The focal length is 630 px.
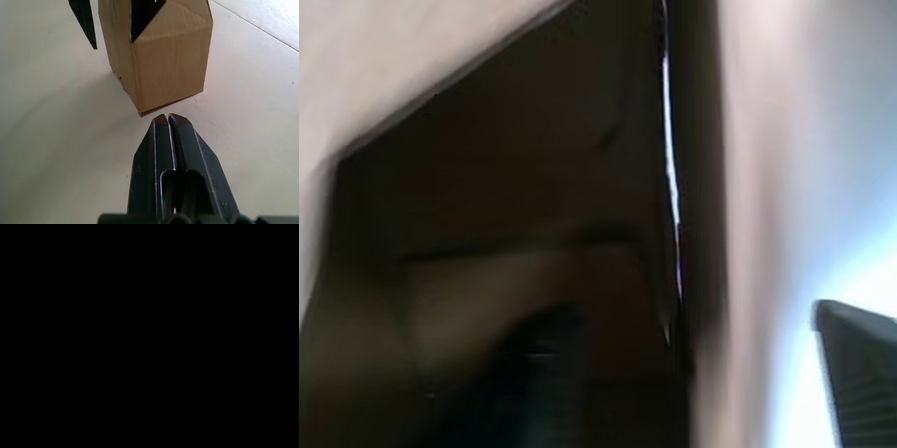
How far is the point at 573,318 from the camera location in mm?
88

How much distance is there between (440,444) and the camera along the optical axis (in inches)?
2.52

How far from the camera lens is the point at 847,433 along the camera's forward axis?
77 mm

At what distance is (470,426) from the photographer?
0.217ft

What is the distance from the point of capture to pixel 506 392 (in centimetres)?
7.1

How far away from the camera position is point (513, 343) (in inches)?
3.12

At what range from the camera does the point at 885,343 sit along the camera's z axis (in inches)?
3.03

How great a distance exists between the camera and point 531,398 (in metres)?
0.071
